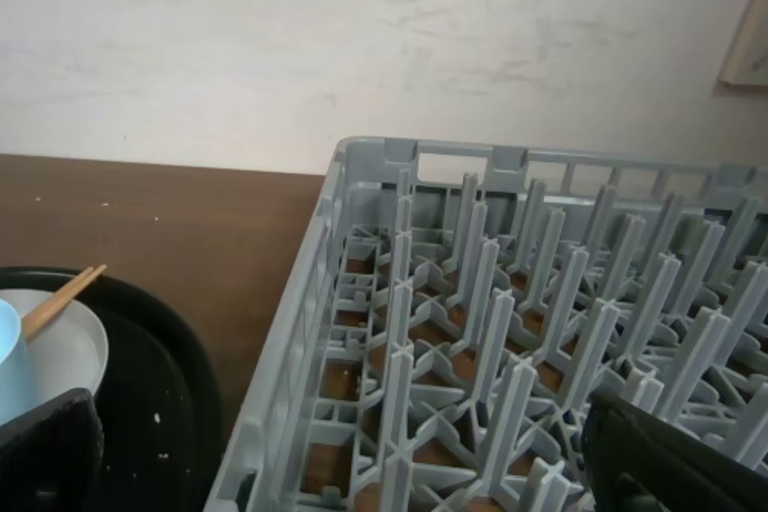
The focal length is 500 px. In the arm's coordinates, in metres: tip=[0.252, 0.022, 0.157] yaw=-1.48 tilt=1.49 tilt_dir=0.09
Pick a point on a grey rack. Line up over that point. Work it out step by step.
Grey rack: pixel (503, 295)
Spot straight below the gripper: below the picture
Error right in the picture ≈ 0.088 m
Error up in the picture ≈ 0.146 m
Picture right, in the arm's axes = (cos(yaw), sin(yaw)) = (cos(-1.48), sin(-1.48)) = (0.091, -0.996)
Picture up, in the arm's axes = (-sin(yaw), cos(yaw)) = (0.996, 0.091)
Move = error right * picture right + error up * picture up = 0.088 * (0.091, -0.996) + 0.146 * (0.996, 0.091) = (0.153, -0.074) m
New position = tip + move = (0.252, 0.022) + (0.153, -0.074) = (0.405, -0.052) m
Distance to move = sqrt(0.153^2 + (-0.074)^2) = 0.170 m
Already lined up (within 0.02 m)? 0.170 >= 0.02, so no
